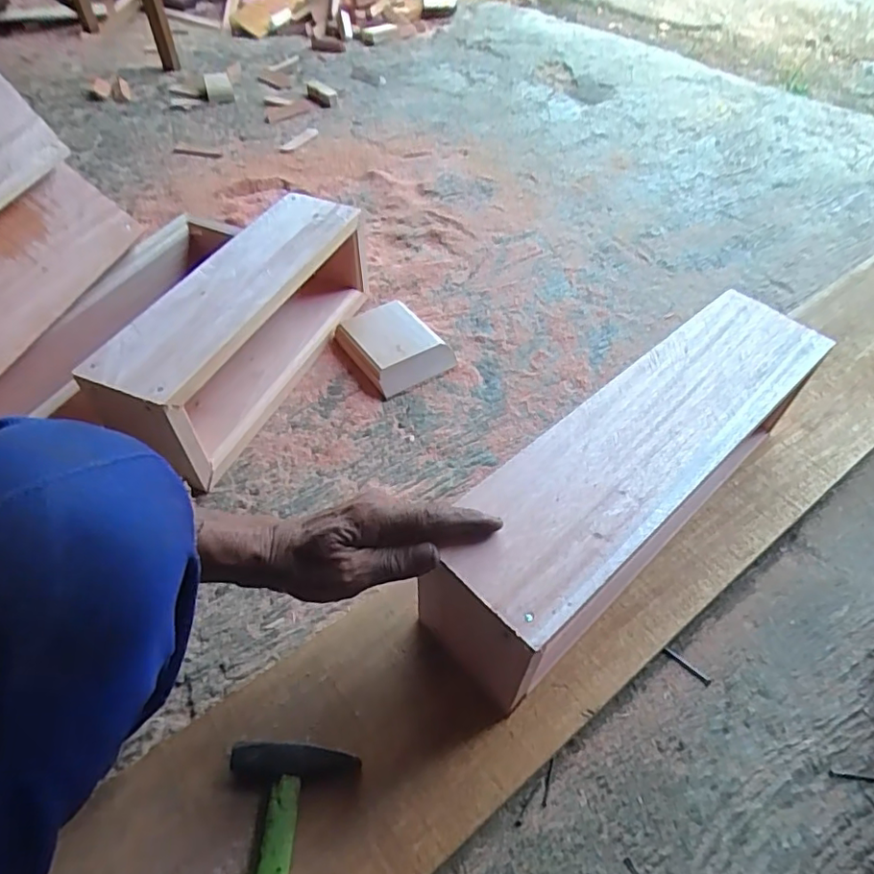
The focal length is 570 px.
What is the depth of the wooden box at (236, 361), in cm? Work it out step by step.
Edges: (331, 201), (136, 437)
Physical span ≈ 37.4 cm
Span in the image = √((331 - 136)² + (437 - 201)²) = 306 px
Distance from the camera = focal length × physical span / span in the image = 570 × 37.4 / 306 = 69.7 cm
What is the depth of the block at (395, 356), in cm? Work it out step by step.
Edges: (365, 311), (424, 382)
Physical span ≈ 12.3 cm
Span in the image = √((424 - 365)² + (382 - 311)²) = 92 px
Distance from the camera = focal length × physical span / span in the image = 570 × 12.3 / 92 = 76.2 cm
